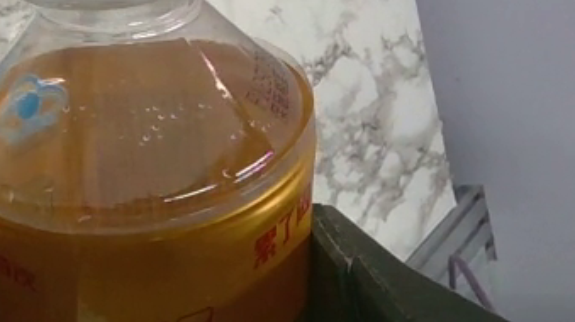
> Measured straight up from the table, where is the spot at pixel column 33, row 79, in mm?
201 millimeters
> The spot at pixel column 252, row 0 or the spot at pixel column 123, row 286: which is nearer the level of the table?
The spot at pixel column 252, row 0
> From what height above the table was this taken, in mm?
298 millimeters
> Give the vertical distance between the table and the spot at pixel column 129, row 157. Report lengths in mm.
219 millimeters
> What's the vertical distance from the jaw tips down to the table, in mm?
192 millimeters
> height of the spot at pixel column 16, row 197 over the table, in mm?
205 millimeters
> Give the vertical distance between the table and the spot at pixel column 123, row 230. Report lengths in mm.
220 millimeters
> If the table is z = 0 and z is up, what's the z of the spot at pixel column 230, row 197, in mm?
230 millimeters
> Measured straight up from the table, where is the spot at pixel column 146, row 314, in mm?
217 millimeters
